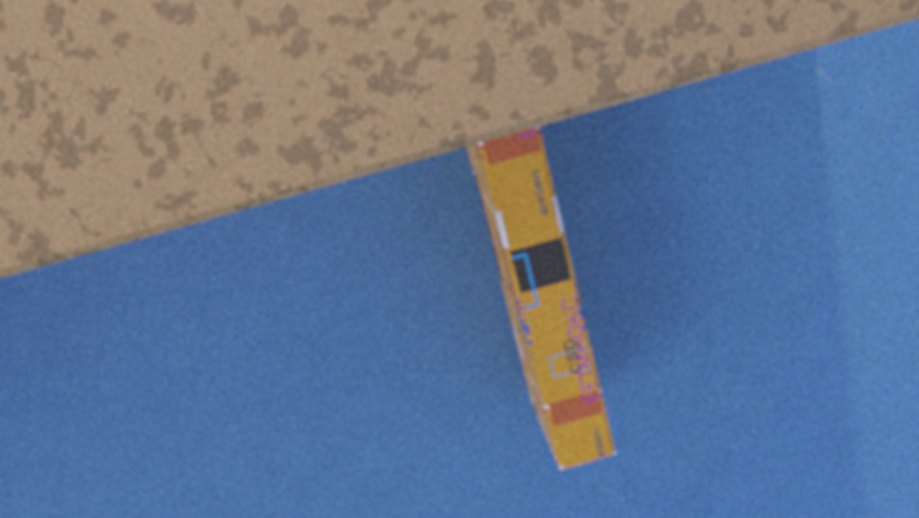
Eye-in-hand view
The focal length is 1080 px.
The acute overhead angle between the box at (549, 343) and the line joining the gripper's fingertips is 75 degrees.
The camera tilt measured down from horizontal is 73 degrees.
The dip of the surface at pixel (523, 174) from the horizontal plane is 0 degrees.
